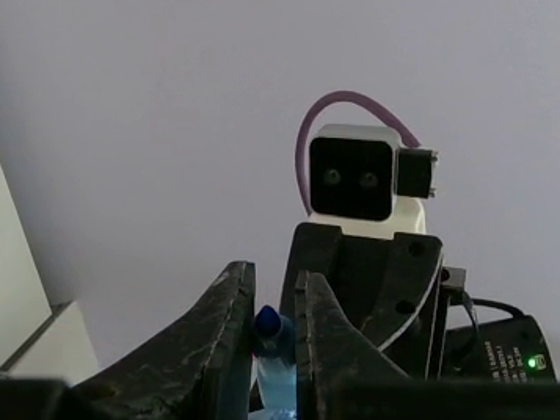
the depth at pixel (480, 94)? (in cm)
Around 72.3 centimetres.

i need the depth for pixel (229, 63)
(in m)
About 0.733 metres from the camera.

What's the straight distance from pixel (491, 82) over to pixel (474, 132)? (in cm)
About 6.2 centimetres, straight-line.

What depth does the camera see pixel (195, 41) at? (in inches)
Its depth is about 28.7 inches.

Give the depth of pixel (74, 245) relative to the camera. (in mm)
The depth is 813 millimetres.

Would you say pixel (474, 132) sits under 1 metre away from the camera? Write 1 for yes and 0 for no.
1

